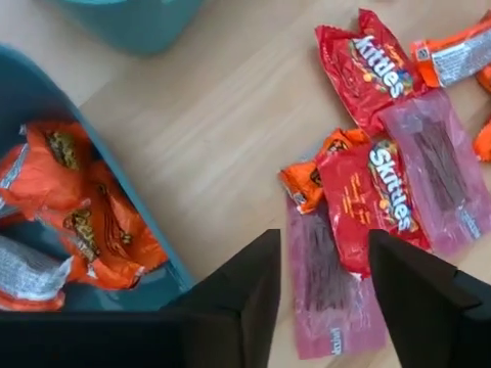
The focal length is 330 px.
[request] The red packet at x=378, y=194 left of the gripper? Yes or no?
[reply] no
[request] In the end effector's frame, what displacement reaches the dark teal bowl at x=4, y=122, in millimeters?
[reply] 166 mm left, 28 mm up and 81 mm forward
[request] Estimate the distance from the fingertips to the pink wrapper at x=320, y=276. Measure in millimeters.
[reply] ~113 mm
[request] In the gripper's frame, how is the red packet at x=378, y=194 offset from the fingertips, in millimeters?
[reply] 45 mm right, 23 mm down and 105 mm forward
